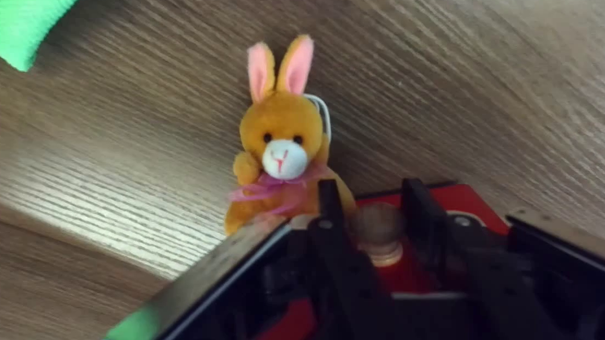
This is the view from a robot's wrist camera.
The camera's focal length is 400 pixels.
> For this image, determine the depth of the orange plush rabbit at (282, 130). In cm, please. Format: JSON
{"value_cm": 16.7}
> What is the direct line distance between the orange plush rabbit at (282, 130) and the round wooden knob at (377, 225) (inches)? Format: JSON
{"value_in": 2.2}
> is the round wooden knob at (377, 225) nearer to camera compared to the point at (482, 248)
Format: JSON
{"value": false}
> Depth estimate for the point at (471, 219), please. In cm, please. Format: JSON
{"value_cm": 13.0}
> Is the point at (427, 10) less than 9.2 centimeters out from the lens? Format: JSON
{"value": false}
